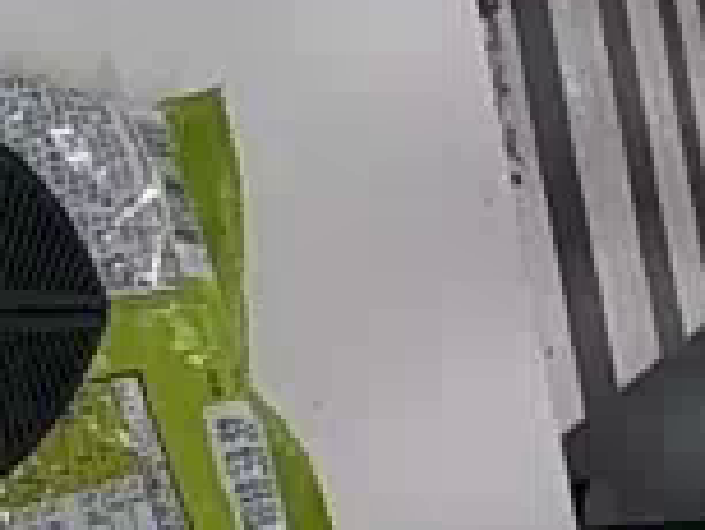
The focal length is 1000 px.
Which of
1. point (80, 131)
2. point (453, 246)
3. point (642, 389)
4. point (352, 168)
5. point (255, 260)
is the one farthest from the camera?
point (642, 389)

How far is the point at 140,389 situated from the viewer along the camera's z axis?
27.9cm

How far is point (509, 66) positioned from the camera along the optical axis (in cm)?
265.7

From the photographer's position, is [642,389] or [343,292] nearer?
[343,292]

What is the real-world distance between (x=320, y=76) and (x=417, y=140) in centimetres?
7.4

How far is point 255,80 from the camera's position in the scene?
360 mm

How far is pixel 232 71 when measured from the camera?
0.351 meters

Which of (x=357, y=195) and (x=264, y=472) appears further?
(x=357, y=195)

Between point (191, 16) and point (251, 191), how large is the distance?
0.061 m

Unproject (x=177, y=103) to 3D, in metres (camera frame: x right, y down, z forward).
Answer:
(-0.054, -0.050, 0.316)

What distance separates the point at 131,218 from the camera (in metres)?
0.288

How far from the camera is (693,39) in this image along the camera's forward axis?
15.738ft

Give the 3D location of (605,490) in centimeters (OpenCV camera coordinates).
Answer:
(72.2, 64.4, 279.3)

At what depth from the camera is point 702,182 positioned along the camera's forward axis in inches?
179.03

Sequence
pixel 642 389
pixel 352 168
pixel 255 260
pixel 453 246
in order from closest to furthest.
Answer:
pixel 255 260 < pixel 352 168 < pixel 453 246 < pixel 642 389

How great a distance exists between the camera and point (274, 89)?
1.208 feet

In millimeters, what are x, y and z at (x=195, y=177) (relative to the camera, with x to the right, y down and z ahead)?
(-48, -27, 312)

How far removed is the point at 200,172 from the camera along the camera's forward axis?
12.30 inches

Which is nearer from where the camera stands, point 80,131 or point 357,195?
point 80,131

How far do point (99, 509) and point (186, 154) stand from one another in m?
0.112

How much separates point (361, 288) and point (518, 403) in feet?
0.481

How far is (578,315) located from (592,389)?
0.220m

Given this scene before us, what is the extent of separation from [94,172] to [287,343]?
3.92 inches
